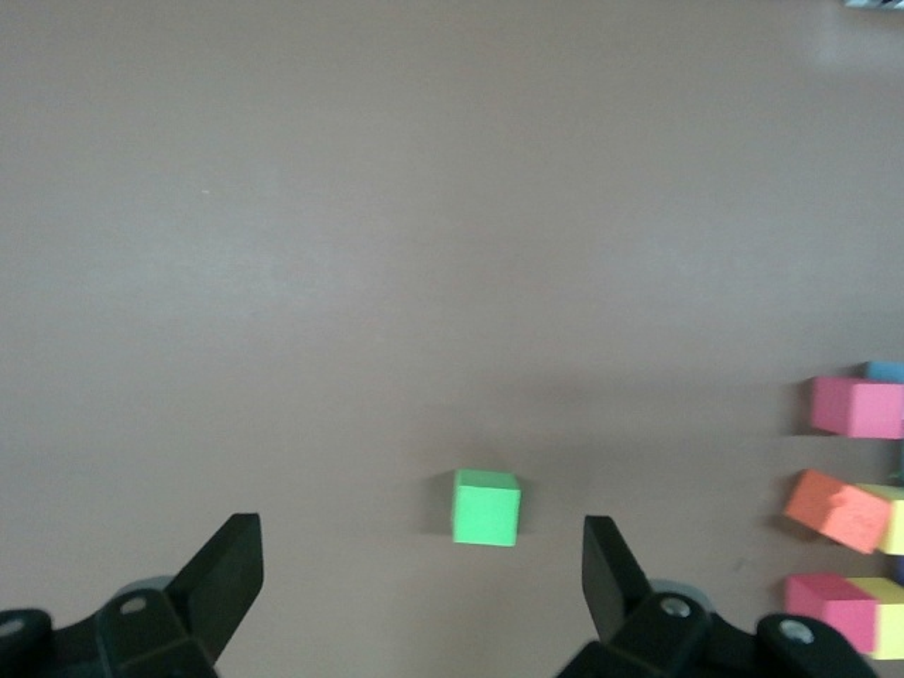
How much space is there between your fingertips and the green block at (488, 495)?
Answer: The gap from the gripper tips to the green block at (488, 495) is around 40.7 centimetres.
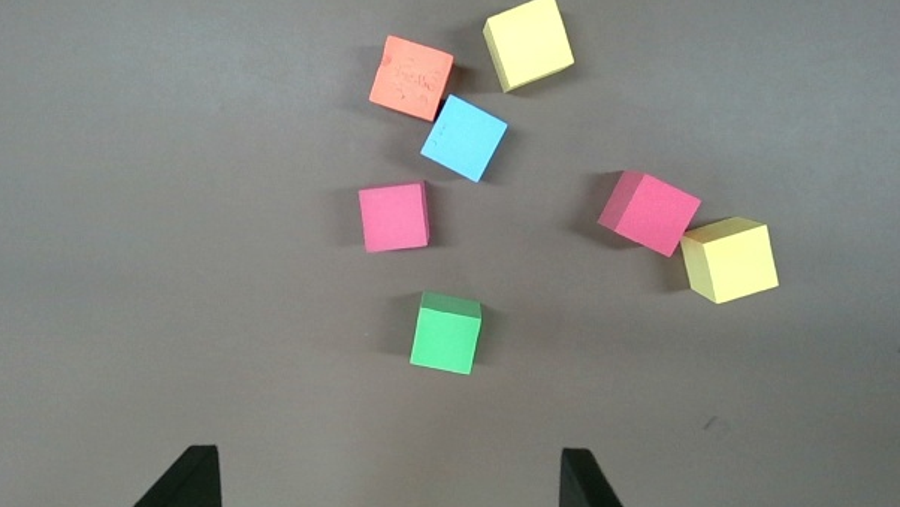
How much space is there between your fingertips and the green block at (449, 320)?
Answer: The gap from the gripper tips to the green block at (449, 320) is around 40.7 centimetres.
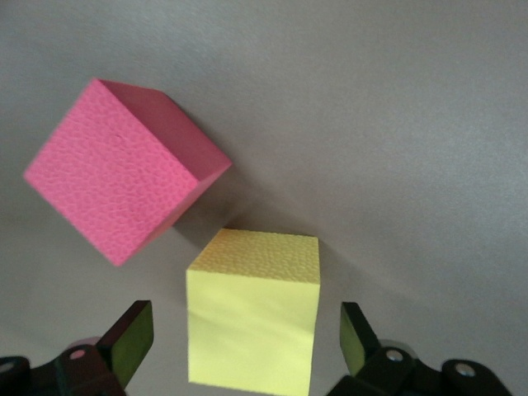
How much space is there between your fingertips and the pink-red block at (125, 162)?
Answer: The gap from the gripper tips to the pink-red block at (125, 162) is around 9.7 centimetres.
